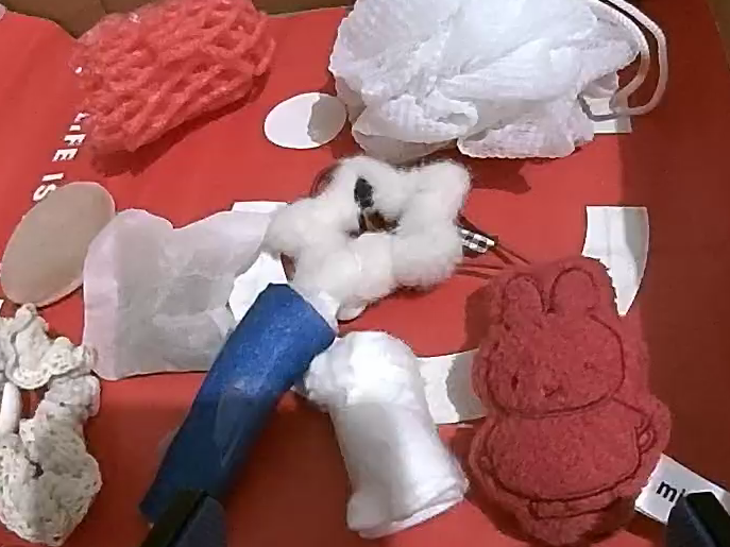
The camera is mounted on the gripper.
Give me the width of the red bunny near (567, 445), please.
4.2 cm or so.
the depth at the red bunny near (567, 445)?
Somewhere near 13.7 cm.
